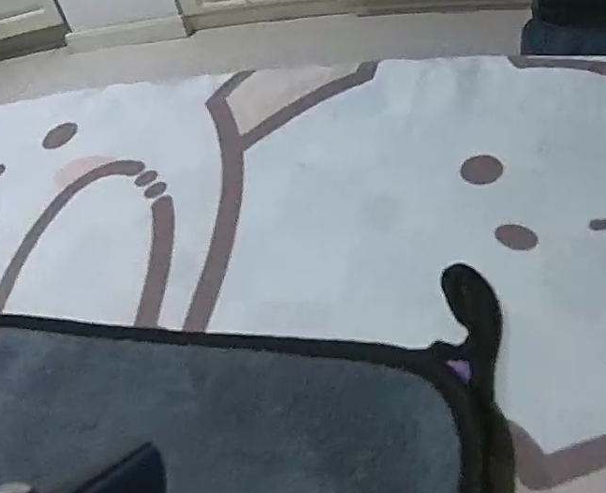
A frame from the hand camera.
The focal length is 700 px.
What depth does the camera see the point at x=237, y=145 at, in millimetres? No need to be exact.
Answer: 367
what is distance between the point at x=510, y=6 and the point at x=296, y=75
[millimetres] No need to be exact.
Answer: 1642
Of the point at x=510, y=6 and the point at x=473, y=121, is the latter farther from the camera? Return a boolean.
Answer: false
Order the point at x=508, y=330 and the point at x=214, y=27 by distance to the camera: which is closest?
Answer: point at x=508, y=330
